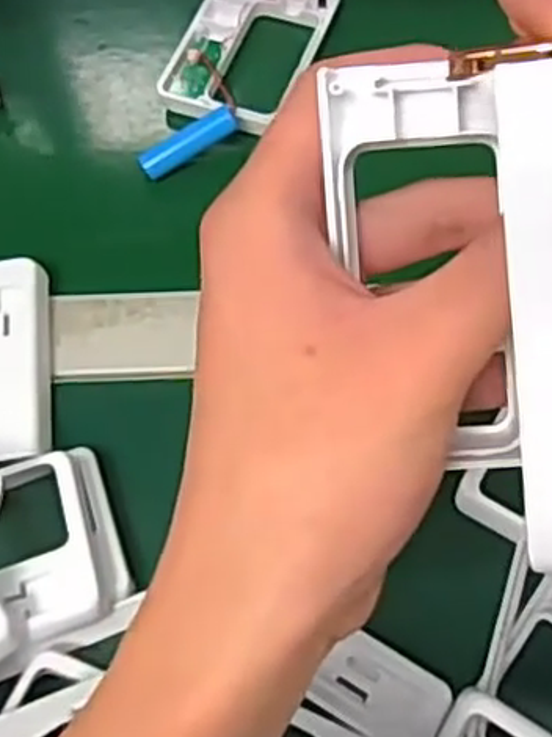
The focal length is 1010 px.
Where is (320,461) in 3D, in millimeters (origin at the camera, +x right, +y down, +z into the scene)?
(9, 17, 197)

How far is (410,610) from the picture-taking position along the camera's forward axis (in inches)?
15.17

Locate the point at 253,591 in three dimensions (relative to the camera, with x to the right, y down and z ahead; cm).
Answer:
(-0.4, 4.1, 19.7)

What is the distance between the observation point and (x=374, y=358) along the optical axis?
0.197 m

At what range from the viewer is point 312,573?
197 mm

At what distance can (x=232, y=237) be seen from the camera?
8.55 inches

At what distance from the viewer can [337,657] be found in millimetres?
380

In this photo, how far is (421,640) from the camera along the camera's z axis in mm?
380

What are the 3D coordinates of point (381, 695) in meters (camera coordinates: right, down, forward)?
(0.038, 0.115, 0.372)

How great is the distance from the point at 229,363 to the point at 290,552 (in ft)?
0.133

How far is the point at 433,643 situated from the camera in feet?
1.239

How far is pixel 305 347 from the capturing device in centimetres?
20.0

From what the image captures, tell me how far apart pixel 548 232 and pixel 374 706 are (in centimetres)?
25.0

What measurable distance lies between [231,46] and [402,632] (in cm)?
30.9

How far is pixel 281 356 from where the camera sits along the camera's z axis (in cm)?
20.3
